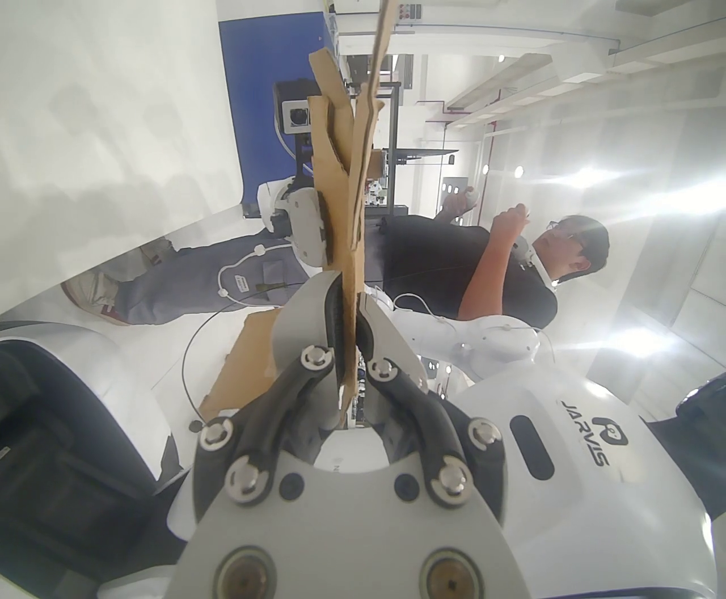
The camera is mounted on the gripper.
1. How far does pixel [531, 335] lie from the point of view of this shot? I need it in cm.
45.5 cm
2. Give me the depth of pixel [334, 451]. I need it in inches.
14.2 in
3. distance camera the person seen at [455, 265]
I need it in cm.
95.0 cm
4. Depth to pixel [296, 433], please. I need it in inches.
3.0 in
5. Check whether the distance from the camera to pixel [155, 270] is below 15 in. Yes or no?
No
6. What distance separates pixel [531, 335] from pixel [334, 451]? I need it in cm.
37.0 cm
